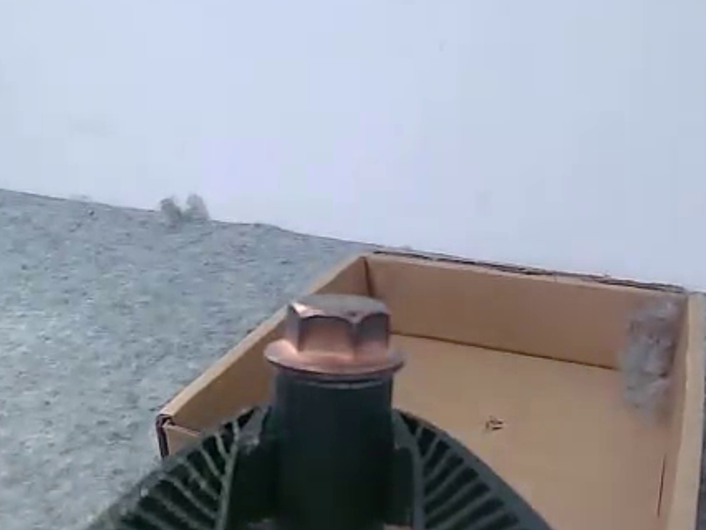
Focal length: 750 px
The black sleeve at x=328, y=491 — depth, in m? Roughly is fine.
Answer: Around 0.11 meters
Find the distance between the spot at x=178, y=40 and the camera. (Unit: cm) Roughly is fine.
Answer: Around 49 centimeters
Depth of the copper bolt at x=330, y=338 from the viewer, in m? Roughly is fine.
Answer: Around 0.11 meters
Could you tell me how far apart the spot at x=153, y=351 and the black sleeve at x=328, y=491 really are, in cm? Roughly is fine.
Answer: Around 26 centimeters
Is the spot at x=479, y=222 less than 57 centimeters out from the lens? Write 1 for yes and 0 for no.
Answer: 1
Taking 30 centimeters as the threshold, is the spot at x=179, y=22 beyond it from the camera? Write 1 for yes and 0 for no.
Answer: 1
